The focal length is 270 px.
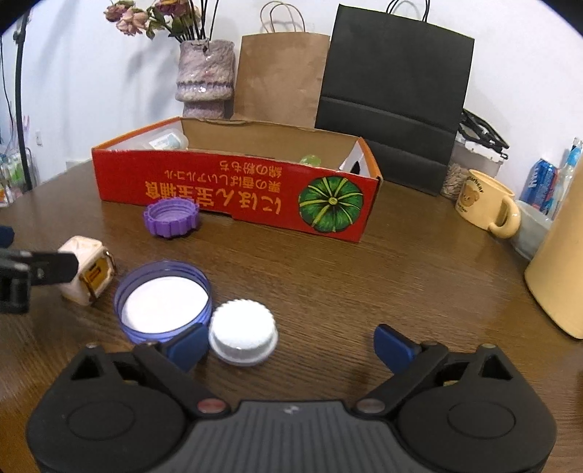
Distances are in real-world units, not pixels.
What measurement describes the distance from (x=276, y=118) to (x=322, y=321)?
1.538ft

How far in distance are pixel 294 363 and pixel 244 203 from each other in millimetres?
166

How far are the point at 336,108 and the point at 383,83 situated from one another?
0.328 ft

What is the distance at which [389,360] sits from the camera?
117mm

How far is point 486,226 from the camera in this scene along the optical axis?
1.189 ft

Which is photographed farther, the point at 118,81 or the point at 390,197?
the point at 118,81

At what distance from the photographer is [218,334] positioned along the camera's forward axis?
0.14 m

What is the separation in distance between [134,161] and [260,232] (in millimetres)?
162

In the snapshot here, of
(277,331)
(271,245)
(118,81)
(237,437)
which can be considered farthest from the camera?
(118,81)

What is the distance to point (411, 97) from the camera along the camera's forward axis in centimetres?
37.1

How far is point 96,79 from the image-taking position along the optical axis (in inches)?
24.51

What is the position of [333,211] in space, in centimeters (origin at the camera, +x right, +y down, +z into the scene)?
(3.8, -4.9, 25.1)

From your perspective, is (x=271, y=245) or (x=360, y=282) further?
(x=271, y=245)

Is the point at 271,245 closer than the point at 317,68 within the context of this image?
Yes

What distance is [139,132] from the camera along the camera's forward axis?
31.8cm

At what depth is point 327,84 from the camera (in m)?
0.41

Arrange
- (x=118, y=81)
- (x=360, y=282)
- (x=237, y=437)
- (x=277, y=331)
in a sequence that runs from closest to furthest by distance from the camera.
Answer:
(x=237, y=437) < (x=277, y=331) < (x=360, y=282) < (x=118, y=81)

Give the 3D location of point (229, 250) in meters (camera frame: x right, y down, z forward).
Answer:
(-0.055, -0.011, 0.234)

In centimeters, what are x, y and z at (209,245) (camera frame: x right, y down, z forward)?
(-7.4, -1.6, 23.5)

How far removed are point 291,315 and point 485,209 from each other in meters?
0.38

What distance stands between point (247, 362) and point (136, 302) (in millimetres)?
91

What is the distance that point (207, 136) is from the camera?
0.44 metres

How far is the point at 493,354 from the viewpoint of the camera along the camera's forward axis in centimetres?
7.2
